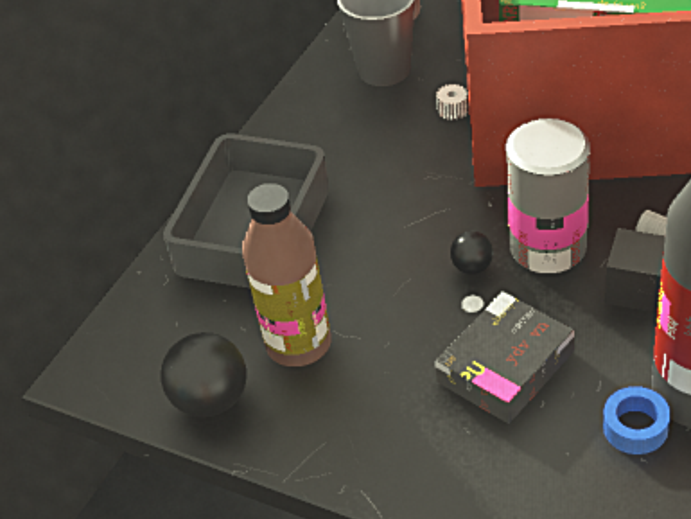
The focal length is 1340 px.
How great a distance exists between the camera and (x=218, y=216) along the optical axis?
3.975 feet

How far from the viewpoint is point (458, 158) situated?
4.051ft

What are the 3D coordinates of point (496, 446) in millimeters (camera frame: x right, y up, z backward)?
(114, -142, -1009)

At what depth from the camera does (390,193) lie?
121.3 cm

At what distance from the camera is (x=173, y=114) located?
1797 millimetres

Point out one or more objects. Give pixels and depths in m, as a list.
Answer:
- cup (384,35): 1.264 m
- tray (227,209): 1.217 m

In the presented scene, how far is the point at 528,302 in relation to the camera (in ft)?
3.624

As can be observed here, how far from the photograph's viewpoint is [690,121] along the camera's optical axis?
114.5cm

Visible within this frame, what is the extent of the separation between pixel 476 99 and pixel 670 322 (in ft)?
0.958

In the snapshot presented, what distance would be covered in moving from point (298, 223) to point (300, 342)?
0.108 meters

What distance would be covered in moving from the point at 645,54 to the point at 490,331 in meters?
0.266

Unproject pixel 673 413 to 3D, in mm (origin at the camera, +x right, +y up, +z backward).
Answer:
(250, -118, -999)

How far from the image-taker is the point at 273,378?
3.543 ft

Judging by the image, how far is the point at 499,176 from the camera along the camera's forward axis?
47.13 inches
